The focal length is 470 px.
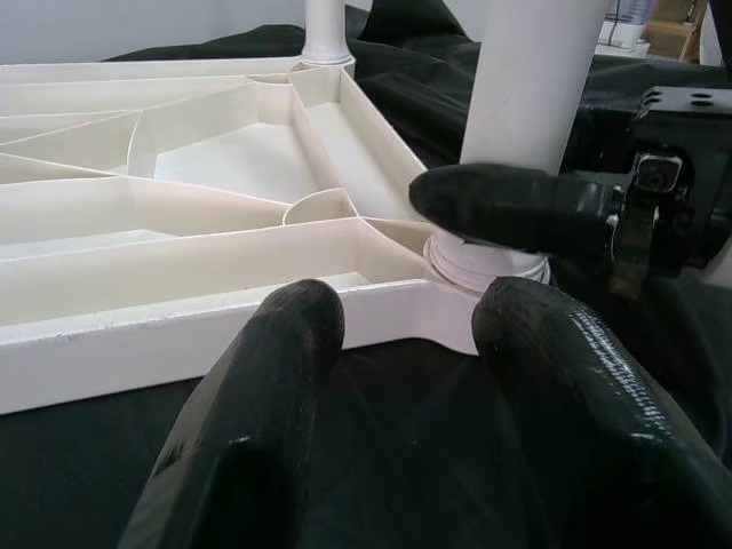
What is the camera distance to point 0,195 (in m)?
0.103

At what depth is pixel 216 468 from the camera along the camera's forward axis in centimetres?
3.8

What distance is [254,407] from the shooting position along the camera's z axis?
4.2 cm

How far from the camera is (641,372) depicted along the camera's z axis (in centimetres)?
4.4

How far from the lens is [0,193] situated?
0.338 feet

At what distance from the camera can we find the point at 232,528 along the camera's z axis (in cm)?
3.7

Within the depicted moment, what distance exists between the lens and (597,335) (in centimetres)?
4.8
